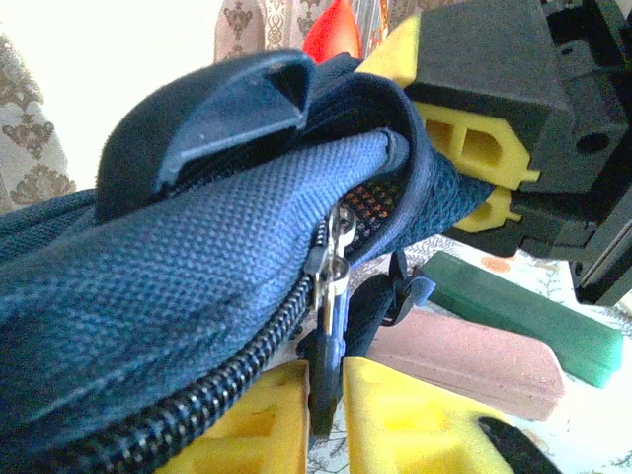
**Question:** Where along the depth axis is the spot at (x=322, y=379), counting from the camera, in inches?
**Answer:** Close to 3.3 in.

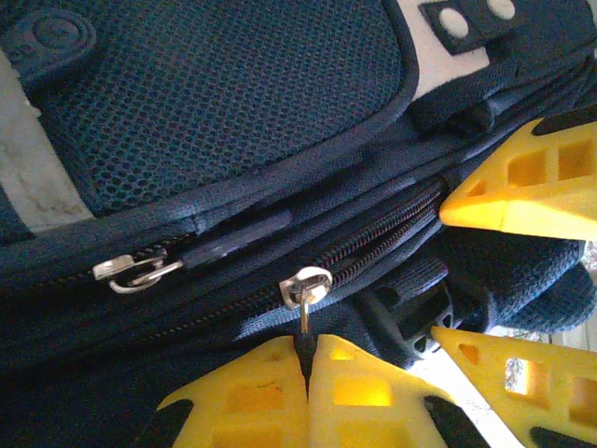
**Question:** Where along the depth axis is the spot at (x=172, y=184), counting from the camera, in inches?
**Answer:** Close to 3.3 in.

